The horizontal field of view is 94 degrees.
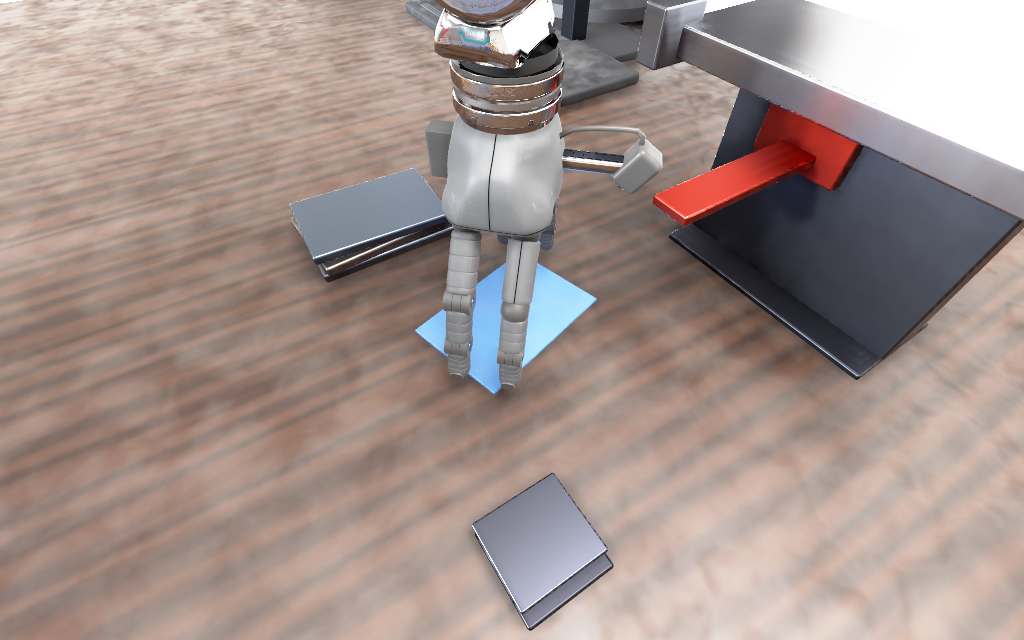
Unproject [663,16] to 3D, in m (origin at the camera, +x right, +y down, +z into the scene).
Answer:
(0.101, -0.202, 0.319)

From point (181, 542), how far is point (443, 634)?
16.8cm

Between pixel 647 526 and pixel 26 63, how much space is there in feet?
3.51

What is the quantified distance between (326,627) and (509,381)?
0.570ft

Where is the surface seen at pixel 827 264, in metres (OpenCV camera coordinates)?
(0.248, -0.044, 0.377)

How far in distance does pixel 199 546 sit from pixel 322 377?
12.8 centimetres

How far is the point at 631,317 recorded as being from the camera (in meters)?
0.40

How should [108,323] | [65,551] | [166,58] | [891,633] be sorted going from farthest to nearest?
1. [166,58]
2. [108,323]
3. [65,551]
4. [891,633]

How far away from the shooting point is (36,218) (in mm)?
487

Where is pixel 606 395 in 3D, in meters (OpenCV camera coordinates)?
(0.070, 0.056, 0.355)

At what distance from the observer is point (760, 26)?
0.33 metres

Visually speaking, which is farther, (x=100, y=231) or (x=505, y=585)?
(x=100, y=231)

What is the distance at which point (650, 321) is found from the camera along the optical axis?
402mm

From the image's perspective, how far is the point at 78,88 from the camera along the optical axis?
2.225 feet

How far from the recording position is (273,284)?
42.8cm

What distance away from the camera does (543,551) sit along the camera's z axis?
27.3cm

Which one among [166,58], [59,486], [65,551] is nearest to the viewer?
[65,551]

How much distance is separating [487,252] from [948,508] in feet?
1.26

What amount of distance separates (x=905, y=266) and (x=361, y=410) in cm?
39.4

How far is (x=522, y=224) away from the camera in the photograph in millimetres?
271

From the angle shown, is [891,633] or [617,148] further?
[617,148]

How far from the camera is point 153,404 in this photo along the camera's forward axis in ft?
1.14

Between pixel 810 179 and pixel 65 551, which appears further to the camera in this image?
pixel 810 179
